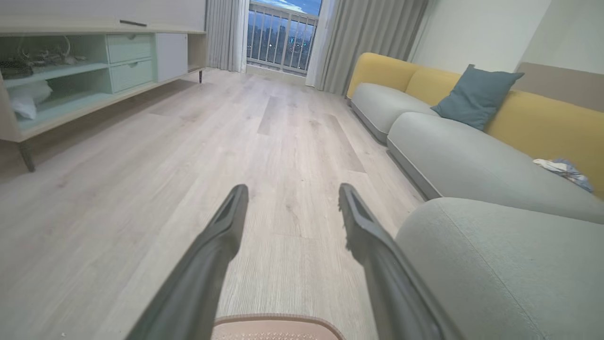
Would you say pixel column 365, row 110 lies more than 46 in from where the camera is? Yes.
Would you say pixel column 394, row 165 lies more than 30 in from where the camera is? Yes.
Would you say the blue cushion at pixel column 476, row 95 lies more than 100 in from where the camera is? No.
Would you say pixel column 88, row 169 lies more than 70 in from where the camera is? No.
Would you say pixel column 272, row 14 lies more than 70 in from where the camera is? Yes.
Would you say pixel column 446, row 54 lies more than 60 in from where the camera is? Yes.
